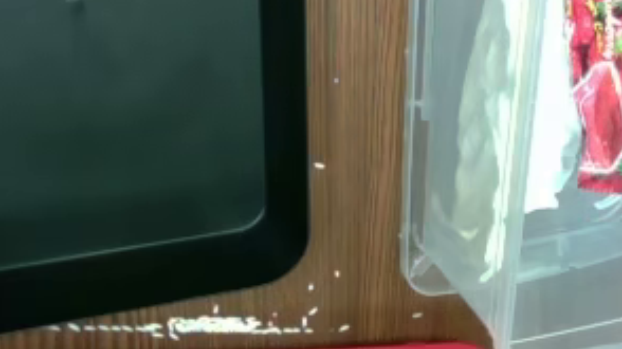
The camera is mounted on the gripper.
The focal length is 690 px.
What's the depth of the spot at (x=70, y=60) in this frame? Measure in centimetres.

The spot at (x=70, y=60) sits about 30.0cm away.

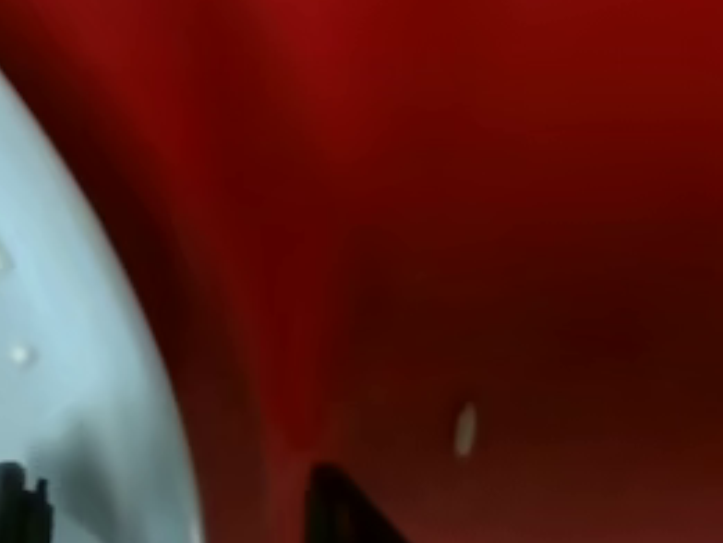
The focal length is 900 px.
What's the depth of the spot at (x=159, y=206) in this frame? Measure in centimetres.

The spot at (x=159, y=206) sits about 9.2cm away.

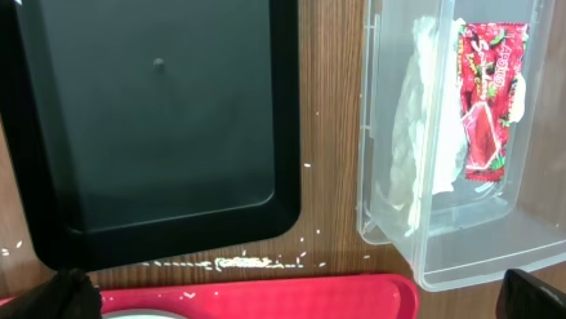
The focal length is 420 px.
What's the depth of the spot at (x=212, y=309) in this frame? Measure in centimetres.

The spot at (x=212, y=309) sits about 38.3cm away.

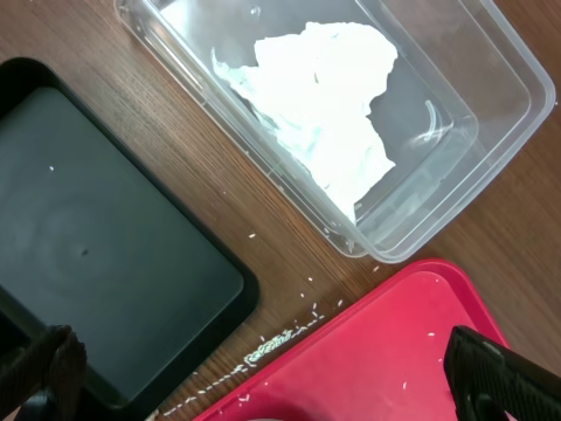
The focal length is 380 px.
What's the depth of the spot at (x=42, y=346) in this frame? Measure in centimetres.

The spot at (x=42, y=346) sits about 7.8cm away.

